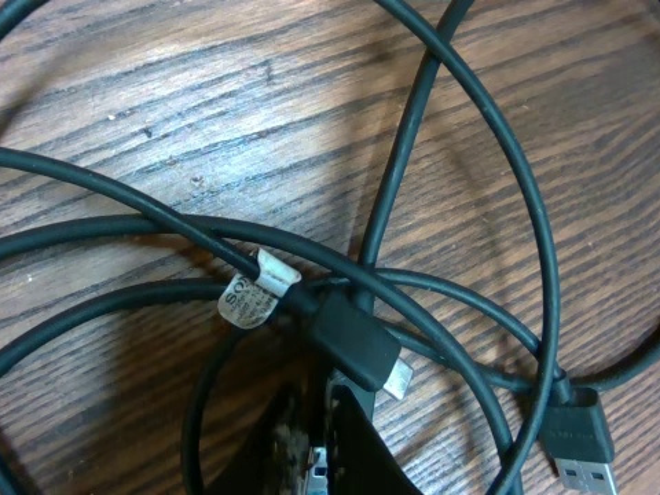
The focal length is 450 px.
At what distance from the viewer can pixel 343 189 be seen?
0.109m

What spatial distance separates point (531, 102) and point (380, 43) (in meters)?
0.046

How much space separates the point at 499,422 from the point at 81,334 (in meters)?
0.094

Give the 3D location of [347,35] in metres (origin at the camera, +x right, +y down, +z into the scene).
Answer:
(0.004, -0.053, 0.111)

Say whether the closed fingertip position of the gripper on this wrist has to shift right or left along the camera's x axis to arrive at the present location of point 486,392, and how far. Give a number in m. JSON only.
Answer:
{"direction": "right", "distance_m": 0.037}

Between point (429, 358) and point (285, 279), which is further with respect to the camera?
point (429, 358)

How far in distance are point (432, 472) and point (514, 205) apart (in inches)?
2.84

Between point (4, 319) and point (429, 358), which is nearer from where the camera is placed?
point (4, 319)

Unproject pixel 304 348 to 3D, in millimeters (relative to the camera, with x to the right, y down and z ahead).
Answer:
(-6, 24, 104)

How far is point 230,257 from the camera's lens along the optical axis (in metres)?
0.085

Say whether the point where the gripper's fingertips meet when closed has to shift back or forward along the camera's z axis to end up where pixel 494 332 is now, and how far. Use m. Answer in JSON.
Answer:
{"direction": "forward", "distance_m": 0.022}

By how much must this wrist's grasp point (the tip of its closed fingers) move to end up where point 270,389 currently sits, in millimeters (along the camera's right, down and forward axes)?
(-11, -1, 7)

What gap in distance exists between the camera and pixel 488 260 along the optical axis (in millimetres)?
118

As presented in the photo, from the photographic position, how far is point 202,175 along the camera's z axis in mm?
101

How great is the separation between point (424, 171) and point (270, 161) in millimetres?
39

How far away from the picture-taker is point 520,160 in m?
0.114

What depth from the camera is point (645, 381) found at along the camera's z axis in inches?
5.07

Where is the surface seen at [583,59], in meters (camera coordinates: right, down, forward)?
(0.073, -0.054, 0.129)

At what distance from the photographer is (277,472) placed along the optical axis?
6.4 centimetres

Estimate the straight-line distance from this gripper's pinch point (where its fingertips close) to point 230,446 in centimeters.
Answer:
2.2

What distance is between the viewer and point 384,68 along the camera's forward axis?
113 millimetres

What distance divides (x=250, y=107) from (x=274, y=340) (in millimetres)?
54

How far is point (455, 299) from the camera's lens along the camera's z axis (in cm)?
11.1

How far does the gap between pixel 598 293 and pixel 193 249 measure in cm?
11.0
